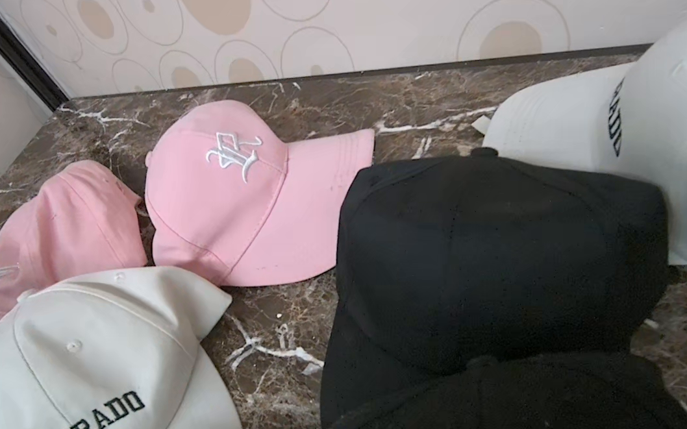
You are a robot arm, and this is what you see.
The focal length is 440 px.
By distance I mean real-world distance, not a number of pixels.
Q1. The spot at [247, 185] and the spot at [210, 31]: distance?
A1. 327 mm

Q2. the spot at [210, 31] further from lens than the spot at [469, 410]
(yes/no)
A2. Yes

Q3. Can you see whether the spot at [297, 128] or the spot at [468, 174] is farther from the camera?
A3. The spot at [297, 128]

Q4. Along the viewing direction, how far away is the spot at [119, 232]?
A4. 407 mm

